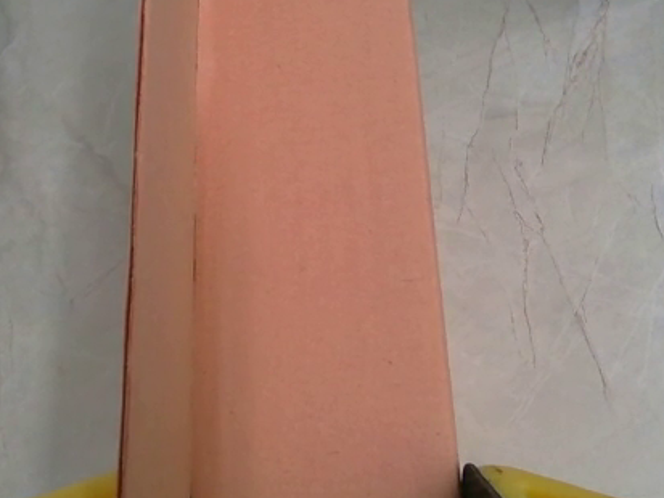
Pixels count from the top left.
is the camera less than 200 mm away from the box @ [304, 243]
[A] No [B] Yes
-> [B] Yes
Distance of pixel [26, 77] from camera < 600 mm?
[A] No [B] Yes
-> [B] Yes
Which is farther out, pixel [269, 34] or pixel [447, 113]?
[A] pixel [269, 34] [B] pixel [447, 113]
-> [B] pixel [447, 113]
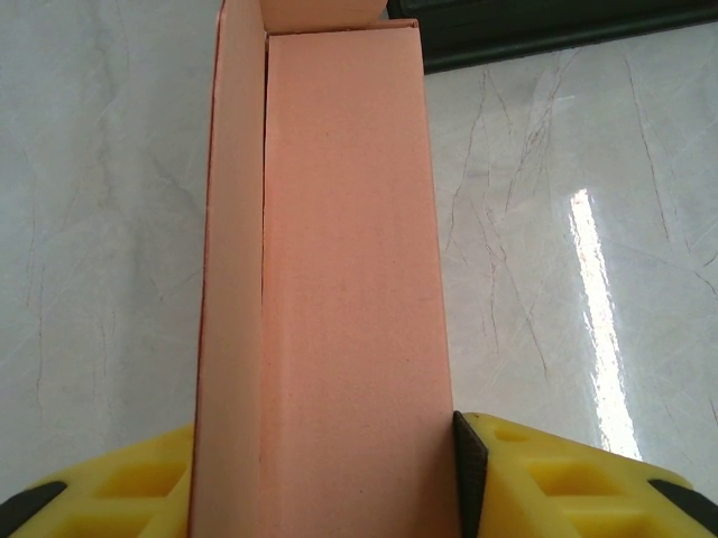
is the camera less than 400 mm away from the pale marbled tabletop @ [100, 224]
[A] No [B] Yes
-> [B] Yes
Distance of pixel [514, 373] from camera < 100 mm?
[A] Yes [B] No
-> [B] No
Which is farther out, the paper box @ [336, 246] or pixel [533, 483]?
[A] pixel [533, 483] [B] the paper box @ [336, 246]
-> [B] the paper box @ [336, 246]
